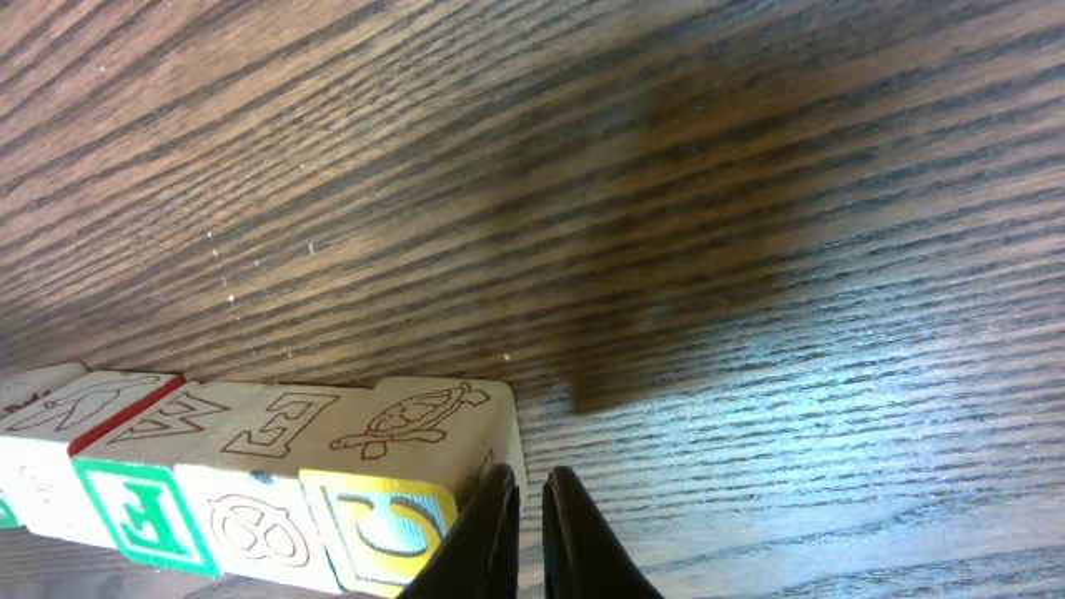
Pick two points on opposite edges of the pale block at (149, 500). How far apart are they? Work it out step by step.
Real size ≈ 3.8 cm
Edges: (136, 560), (175, 390)
Size in pixels = sqrt((175 - 136)^2 + (560 - 390)^2) = 174 px
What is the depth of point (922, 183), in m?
0.076
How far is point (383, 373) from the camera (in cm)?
11.8
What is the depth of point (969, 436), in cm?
8.8
